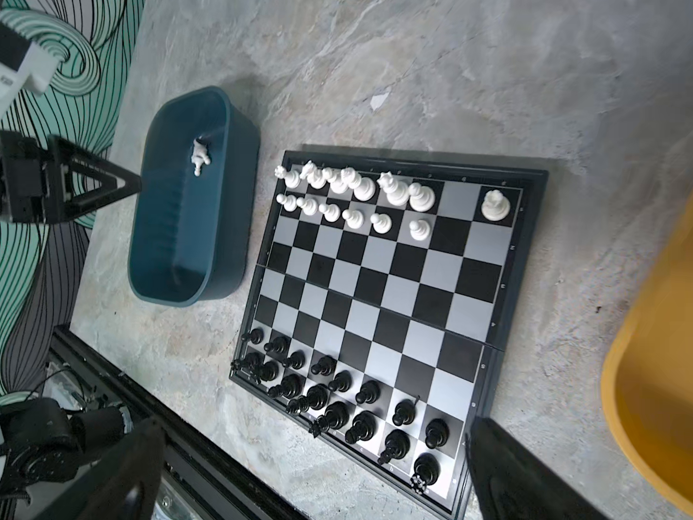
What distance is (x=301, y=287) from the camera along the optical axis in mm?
327

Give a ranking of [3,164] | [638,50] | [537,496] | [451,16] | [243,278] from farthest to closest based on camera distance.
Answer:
[243,278]
[451,16]
[638,50]
[3,164]
[537,496]

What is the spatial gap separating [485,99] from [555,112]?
2.11 inches

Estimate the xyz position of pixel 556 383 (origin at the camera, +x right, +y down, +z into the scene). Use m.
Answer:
(0.146, 0.082, 0.247)

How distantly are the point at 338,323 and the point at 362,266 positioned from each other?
5.4 cm

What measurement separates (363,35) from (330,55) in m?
0.04

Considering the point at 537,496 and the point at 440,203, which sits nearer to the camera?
the point at 537,496

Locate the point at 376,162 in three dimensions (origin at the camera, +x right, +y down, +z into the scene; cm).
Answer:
(2.7, -8.6, 30.6)

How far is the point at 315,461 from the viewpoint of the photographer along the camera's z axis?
32.2 centimetres

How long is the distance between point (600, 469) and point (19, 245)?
32.94 inches

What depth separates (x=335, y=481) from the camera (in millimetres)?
311

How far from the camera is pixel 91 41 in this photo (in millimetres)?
576

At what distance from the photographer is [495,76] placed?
11.42 inches

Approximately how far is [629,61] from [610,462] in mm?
260

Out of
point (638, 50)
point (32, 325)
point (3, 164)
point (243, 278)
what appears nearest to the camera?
point (3, 164)

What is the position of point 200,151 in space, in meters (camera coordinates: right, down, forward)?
(-0.211, -0.146, 0.442)

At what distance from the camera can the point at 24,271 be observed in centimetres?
54.8

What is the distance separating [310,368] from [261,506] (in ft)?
0.53

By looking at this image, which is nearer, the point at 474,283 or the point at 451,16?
the point at 474,283

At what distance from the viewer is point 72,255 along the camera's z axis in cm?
61.0

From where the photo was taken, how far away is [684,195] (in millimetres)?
230

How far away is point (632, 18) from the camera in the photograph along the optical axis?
25.3cm

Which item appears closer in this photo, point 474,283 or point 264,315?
point 474,283
